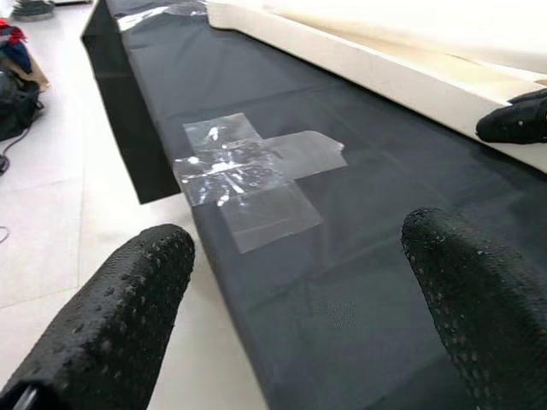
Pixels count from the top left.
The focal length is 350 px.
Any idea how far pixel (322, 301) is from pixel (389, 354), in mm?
The distance separating pixel (322, 301) and pixel (389, 354) is roughly 37 mm.
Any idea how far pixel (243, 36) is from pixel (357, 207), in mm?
The distance separating pixel (243, 36) and pixel (357, 207) is roughly 343 mm.
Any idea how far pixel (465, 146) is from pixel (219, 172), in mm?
The distance separating pixel (465, 146) and pixel (219, 172) is roughly 190 mm.
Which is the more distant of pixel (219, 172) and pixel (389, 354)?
Of pixel (219, 172) and pixel (389, 354), the one sitting further away is pixel (219, 172).
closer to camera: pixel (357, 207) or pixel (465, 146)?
Measured from the camera, the closer of pixel (357, 207) and pixel (465, 146) is pixel (357, 207).
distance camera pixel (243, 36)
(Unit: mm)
Relative to the camera, pixel (243, 36) sits at a depth of 462 mm.
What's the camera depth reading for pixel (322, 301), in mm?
The range from the camera to pixel (322, 301) is 169 mm.
